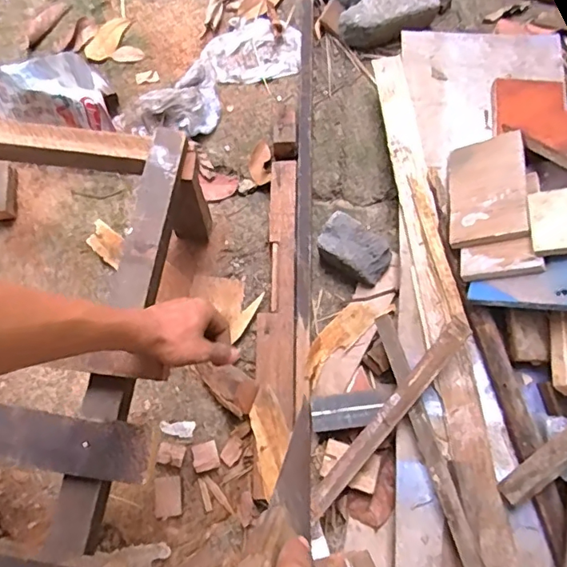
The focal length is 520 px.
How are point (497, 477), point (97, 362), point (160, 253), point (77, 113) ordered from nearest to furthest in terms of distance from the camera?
1. point (97, 362)
2. point (160, 253)
3. point (497, 477)
4. point (77, 113)

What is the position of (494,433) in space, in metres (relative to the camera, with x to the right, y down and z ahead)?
(0.309, 0.219, 0.785)

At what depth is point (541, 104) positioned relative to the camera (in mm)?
883

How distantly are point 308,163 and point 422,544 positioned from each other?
0.633 meters

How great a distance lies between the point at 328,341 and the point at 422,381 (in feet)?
0.574

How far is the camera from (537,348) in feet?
2.540

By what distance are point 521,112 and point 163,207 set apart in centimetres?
63.3

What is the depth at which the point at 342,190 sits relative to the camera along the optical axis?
37.90 inches

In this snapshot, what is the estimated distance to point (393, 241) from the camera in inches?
36.73

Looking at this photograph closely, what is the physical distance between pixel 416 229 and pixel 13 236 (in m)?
0.717

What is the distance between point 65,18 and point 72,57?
179 millimetres

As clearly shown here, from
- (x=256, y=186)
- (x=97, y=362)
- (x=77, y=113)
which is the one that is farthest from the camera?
(x=256, y=186)

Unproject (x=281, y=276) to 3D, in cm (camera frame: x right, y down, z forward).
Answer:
(-0.4, -1.3, 87.5)

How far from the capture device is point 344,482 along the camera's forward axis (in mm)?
759

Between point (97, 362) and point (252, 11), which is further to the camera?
point (252, 11)

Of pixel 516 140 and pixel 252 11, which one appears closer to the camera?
pixel 516 140

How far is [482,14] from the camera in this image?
3.446 feet

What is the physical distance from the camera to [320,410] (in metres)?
0.816

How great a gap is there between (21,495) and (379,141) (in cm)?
87.5

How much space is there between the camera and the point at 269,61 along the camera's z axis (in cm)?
102.2

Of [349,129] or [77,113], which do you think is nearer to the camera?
[77,113]

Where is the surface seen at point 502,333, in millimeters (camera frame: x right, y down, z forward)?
(330, 76, 805)

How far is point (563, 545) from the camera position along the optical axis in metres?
0.706
